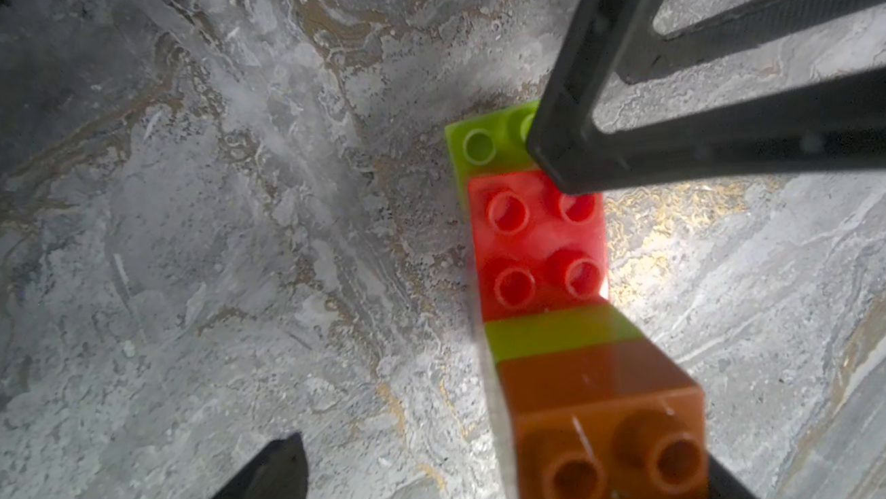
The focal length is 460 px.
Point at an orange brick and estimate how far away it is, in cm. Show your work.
Position in the image: (605, 405)
Edge pixels: (518, 487), (705, 460)
Apparent size = √((705 − 518)² + (487 − 460)²) = 189 px
Physical size ≈ 3.0 cm
Distance = focal length × physical size / apparent size = 460 × 3.0 / 189 = 7.3 cm
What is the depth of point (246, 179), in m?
0.154
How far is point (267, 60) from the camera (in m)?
0.152
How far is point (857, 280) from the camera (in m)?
0.183
